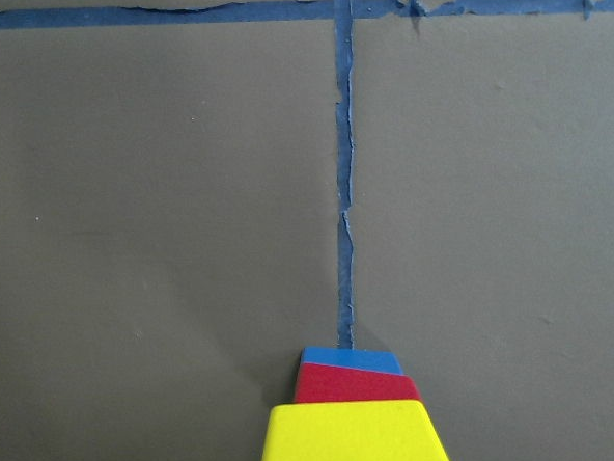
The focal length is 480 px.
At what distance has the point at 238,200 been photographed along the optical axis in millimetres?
259

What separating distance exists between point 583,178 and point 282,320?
0.580 ft

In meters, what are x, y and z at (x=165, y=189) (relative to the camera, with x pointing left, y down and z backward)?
(0.076, -0.022, -0.261)

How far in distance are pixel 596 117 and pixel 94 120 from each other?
0.264 meters

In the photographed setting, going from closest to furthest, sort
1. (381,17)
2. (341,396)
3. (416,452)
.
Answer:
(416,452), (341,396), (381,17)

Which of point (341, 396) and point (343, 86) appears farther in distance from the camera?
point (343, 86)

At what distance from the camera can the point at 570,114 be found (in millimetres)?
249

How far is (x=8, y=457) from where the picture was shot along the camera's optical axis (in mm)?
274

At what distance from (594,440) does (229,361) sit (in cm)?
20.6

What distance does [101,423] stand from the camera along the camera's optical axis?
10.66 inches

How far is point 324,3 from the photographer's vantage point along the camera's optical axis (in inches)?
9.86

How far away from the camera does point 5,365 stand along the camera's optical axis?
0.271m

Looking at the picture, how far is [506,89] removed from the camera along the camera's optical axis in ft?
0.819

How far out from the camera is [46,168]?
10.33 inches

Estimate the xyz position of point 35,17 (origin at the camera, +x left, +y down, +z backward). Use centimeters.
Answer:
(14.3, -11.2, -25.7)

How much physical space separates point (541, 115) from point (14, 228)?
11.36 inches

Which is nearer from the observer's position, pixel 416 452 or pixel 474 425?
pixel 416 452

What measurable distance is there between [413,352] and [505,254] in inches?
2.84

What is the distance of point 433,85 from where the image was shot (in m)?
0.251

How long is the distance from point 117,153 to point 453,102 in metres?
0.180

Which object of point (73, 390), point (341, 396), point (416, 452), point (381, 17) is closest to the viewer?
point (416, 452)

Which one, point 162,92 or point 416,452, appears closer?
point 416,452

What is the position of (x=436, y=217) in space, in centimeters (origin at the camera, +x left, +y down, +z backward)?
(-6.9, -0.7, -25.6)
